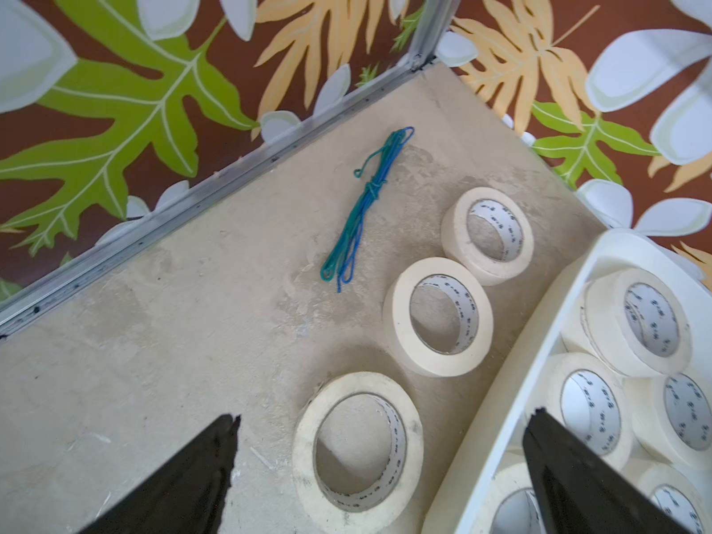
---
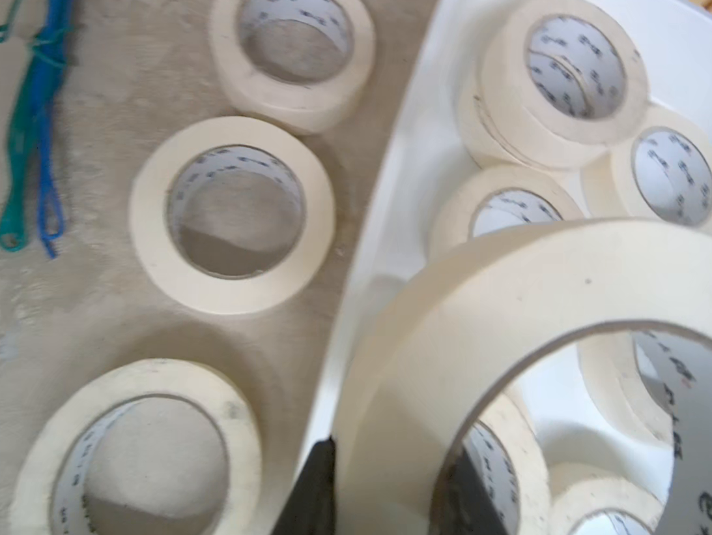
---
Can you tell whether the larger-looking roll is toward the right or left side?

right

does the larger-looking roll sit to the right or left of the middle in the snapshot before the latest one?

right

